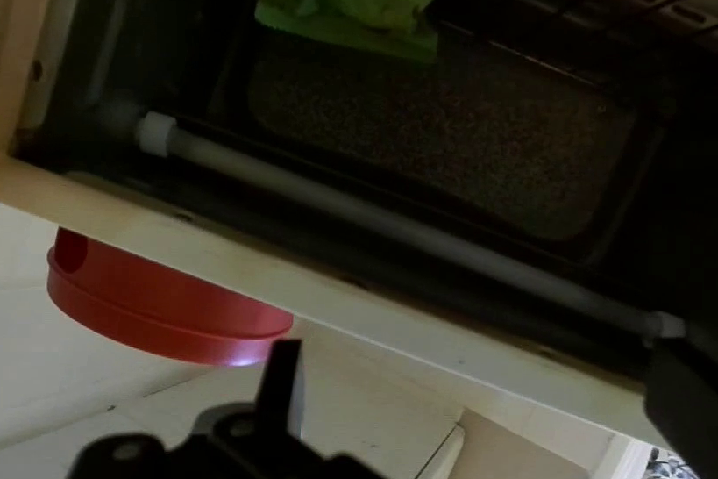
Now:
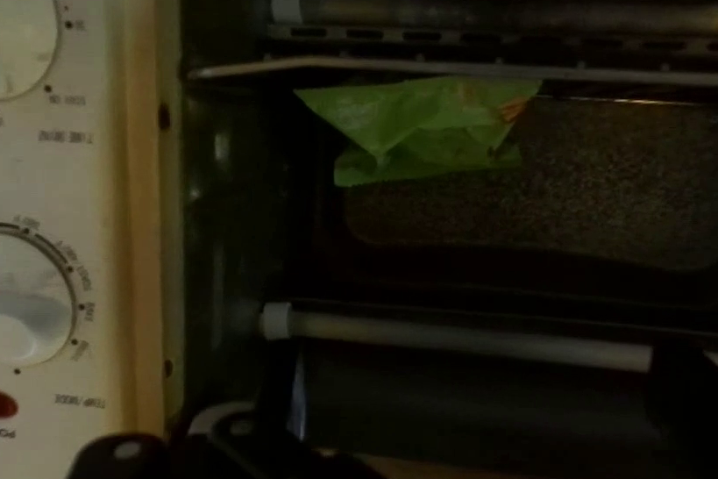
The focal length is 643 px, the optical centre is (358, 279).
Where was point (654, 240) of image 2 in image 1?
[524, 204]
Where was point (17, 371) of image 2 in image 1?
out of view
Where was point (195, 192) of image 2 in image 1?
out of view
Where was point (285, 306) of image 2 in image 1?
[169, 121]
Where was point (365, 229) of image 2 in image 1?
[265, 114]
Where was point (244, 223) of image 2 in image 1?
[154, 4]
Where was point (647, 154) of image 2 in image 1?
[539, 123]
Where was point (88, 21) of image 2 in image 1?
out of view
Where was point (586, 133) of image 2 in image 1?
[493, 87]
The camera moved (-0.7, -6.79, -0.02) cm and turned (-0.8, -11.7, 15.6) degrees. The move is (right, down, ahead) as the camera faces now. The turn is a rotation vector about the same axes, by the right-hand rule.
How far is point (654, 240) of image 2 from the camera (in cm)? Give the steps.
In image 1: (524, 204)
Lens distortion: small
Corrected for the turn = (524, 204) rotated by (0.8, 11.7, -15.6) degrees = (642, 125)
Disparity in y = 125 - 240 = -115 px
Pixels from centre = 125 - 279 = -154 px
Depth = (focal length · move down - pixels from centre · move ahead) / disparity = (643 · (-6.79) - (-154) · (-0.02)) / (-115) = (-4365.97 - 3.08) / (-115) = -4369.05 / (-115) = 38.0 cm
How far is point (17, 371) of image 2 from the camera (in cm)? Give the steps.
In image 1: out of view, so can't triangulate
Depth by eye ≈ 19.2 cm
